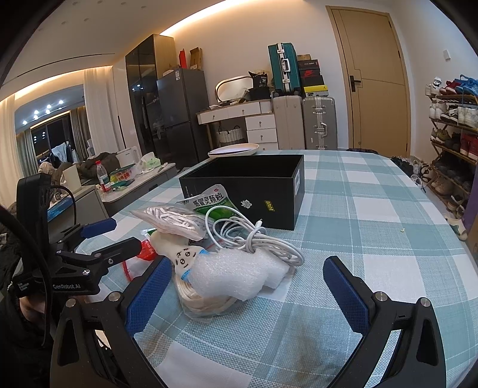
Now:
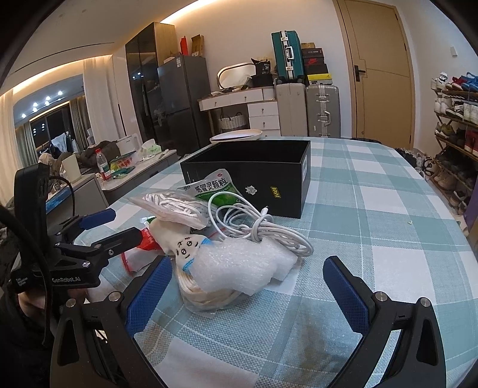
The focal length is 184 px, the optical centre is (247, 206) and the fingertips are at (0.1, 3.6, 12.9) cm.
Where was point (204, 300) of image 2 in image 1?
[202, 307]
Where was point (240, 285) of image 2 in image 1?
[234, 291]
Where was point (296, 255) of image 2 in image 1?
[288, 265]
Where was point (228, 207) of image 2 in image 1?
[224, 220]
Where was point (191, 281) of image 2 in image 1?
[190, 289]
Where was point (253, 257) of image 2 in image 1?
[246, 266]
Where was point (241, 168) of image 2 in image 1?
[237, 183]
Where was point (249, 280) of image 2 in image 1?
[242, 286]
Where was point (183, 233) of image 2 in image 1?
[182, 244]
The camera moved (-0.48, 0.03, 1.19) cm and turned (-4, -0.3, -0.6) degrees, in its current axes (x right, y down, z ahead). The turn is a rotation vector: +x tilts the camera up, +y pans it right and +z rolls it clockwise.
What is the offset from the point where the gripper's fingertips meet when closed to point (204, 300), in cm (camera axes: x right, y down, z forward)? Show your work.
In image 1: (202, 307)
Lens distortion: too large to triangulate
Depth by eye ~ 12.9 cm
Right of the camera ~ -3.4 cm
Down from the camera ~ 7.4 cm
From the fingertips = (right, down, depth) - fingertips = (-3.4, 7.4, 12.9) - (0.1, 3.6, 12.9) = (-3.5, 3.8, 0.0) cm
Would closing now pinch that exact spot? no
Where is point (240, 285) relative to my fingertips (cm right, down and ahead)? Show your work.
In image 1: (234, 291)
Lens distortion: small
With the camera's turn undone = (234, 291) rotated by (4, 0.3, 0.6) degrees = (235, 276)
Parallax in y = 276 - 285 = -9 px, too small to triangulate
Depth by eye ~ 11.0 cm
Right of the camera ~ -0.5 cm
Down from the camera ~ 5.0 cm
From the fingertips = (right, down, depth) - fingertips = (-0.5, 5.0, 11.0) - (0.1, 3.6, 12.9) = (-0.6, 1.4, -1.9) cm
Would closing now pinch that exact spot? yes
